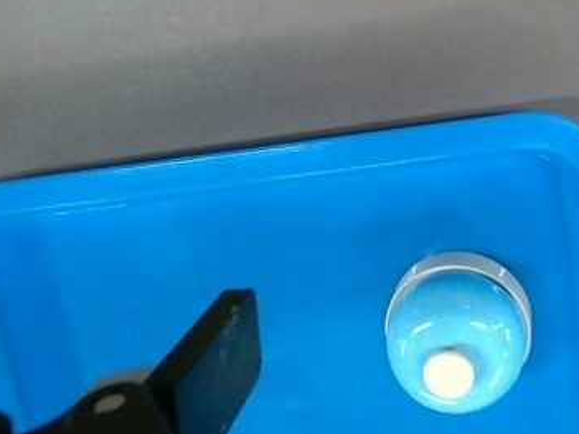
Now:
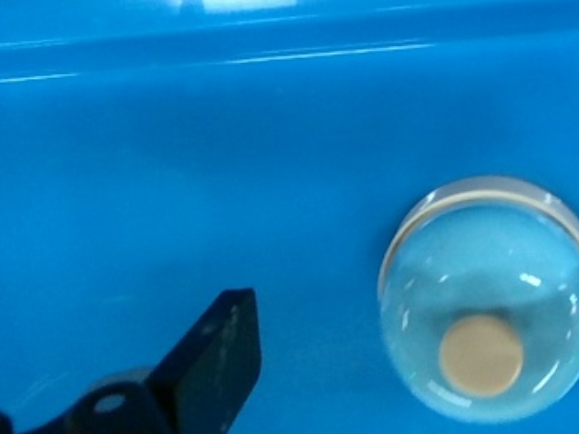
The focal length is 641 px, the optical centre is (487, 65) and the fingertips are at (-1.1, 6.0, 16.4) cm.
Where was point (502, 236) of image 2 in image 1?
[461, 296]
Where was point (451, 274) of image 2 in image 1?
[429, 322]
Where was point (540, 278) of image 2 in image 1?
[484, 322]
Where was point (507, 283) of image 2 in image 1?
[464, 327]
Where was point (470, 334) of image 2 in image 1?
[442, 359]
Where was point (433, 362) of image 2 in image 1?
[420, 378]
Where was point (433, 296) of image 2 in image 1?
[418, 335]
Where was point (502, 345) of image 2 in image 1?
[462, 366]
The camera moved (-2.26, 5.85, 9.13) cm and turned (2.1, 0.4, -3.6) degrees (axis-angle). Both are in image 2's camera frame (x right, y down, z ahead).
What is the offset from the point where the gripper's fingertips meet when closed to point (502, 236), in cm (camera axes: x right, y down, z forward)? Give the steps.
In image 1: (461, 296)
Lens distortion: small
Without the rotation = (461, 296) rotated by (-2.1, -0.4, 3.6) degrees = (441, 321)
Disparity in y = 321 - 236 = 85 px
Pixels from centre = 321 - 65 = 256 px
Depth = (focal length * move down - pixels from centre * move ahead) / disparity = (641 * 5.85 - 256 * 9.13) / 85 = (3749.85 - 2337.28) / 85 = 1412.57 / 85 = 16.6 cm
Right of the camera = (x - centre x) * depth / focal length = (502 - 487) * 16.6 / 641 = 0.4 cm
Down from the camera = (y - centre y) * depth / focal length = (236 - 65) * 16.6 / 641 = 4.4 cm
Offset = (right, down, depth) - fingertips = (0.4, 4.4, 16.6) - (-1.1, 6.0, 16.4) = (1.5, -1.6, 0.2) cm
Is that point where the fingertips would close? maybe
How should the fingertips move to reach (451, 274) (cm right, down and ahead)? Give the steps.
In image 1: (429, 322)
Lens distortion: small
Without the rotation = (429, 322) rotated by (-2.1, -0.4, 3.6) degrees = (407, 345)
Disparity in y = 345 - 274 = 71 px
Pixels from centre = 345 - 65 = 280 px
Depth = (focal length * move down - pixels from centre * move ahead) / disparity = (641 * 5.85 - 280 * 9.13) / 71 = (3749.85 - 2556.4) / 71 = 1193.45 / 71 = 16.8 cm
Right of the camera = (x - centre x) * depth / focal length = (451 - 487) * 16.8 / 641 = -0.9 cm
Down from the camera = (y - centre y) * depth / focal length = (274 - 65) * 16.8 / 641 = 5.5 cm
Offset = (right, down, depth) - fingertips = (-0.9, 5.5, 16.8) - (-1.1, 6.0, 16.4) = (0.2, -0.5, 0.4) cm
Is that point where the fingertips would close? yes
